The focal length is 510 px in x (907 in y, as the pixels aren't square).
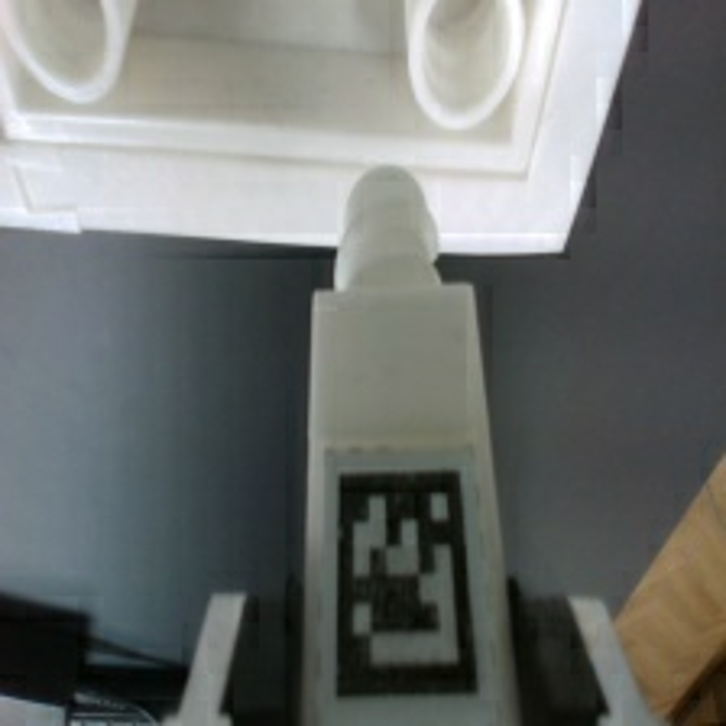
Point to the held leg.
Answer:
(397, 422)

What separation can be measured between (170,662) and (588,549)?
335 millimetres

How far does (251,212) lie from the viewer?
0.175 meters

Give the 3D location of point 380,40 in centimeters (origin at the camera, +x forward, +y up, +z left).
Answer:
(17.8, 6.2, -0.4)

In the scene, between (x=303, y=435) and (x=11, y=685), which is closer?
(x=303, y=435)

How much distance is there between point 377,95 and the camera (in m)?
0.172

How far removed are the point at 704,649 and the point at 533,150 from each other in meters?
2.210

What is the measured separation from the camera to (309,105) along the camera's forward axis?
168mm

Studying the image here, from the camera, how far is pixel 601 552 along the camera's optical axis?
36.1cm

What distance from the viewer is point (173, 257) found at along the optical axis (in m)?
0.225

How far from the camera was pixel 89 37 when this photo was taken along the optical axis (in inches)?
5.92

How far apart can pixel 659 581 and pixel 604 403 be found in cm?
163.7

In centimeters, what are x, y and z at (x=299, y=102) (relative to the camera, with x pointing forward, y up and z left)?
(16.8, 4.7, 2.2)

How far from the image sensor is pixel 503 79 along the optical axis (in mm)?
157

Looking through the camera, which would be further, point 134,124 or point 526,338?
point 526,338

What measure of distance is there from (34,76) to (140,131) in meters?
0.031

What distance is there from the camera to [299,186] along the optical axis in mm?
172

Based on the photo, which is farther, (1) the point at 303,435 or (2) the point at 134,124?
(1) the point at 303,435
